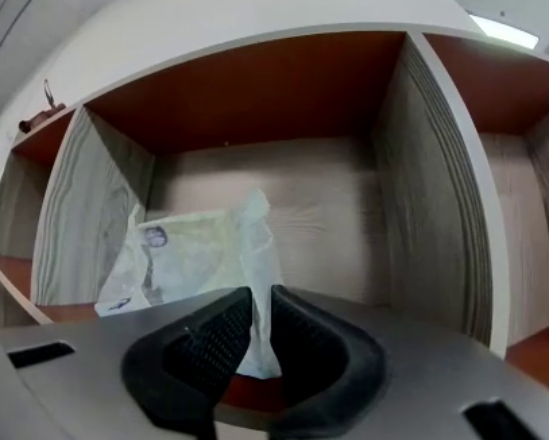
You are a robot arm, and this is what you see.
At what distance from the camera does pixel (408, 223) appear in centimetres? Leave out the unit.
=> 14.6
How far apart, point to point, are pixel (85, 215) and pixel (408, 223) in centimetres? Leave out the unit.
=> 29.4
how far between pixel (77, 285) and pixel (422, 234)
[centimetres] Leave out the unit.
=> 29.8
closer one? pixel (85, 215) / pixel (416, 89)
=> pixel (416, 89)
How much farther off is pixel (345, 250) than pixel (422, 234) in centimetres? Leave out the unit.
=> 7.7
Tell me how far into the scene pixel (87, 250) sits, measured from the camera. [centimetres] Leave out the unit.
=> 16.2
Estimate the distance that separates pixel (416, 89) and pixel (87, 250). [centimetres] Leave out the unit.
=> 31.3
